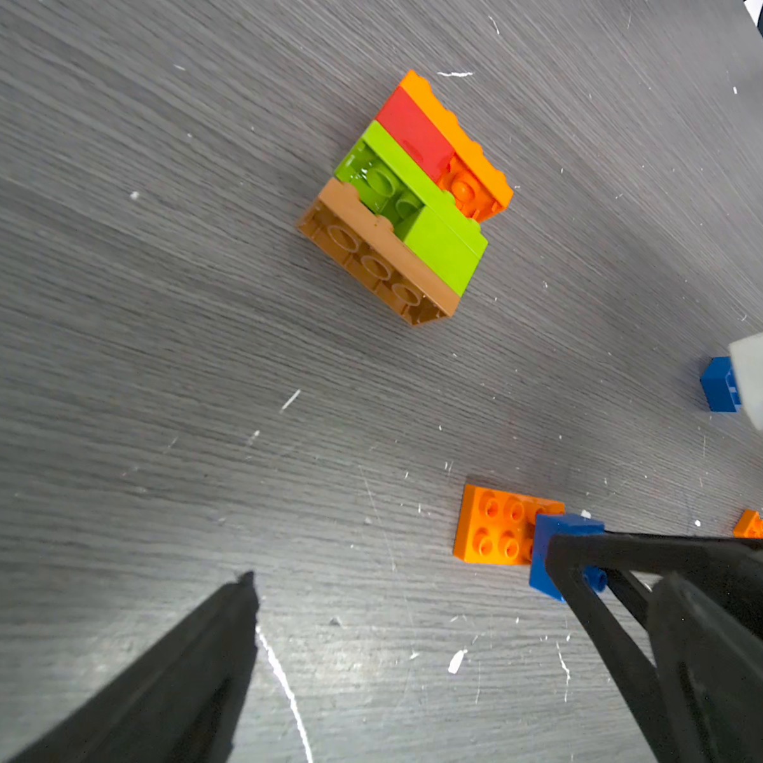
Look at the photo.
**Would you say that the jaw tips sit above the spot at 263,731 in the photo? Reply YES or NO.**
YES

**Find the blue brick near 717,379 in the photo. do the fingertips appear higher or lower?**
lower

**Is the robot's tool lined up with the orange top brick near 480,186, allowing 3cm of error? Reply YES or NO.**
NO

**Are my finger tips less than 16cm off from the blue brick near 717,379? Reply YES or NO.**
NO

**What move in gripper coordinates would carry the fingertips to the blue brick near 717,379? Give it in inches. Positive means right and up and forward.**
[8.6, -2.9, 9.3]

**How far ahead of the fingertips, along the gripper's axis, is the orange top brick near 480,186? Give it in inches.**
5.6

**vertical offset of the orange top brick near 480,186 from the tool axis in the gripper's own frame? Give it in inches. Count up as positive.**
2.8

